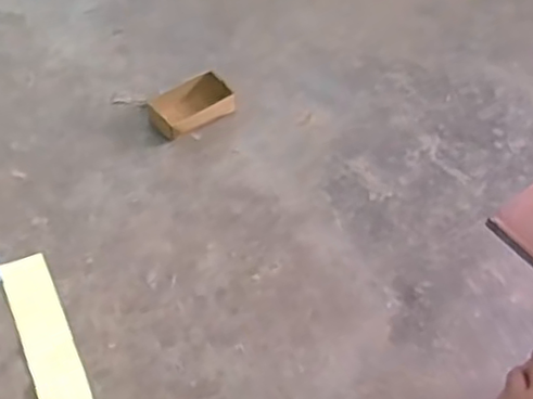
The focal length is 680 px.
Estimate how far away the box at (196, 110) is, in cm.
148.2
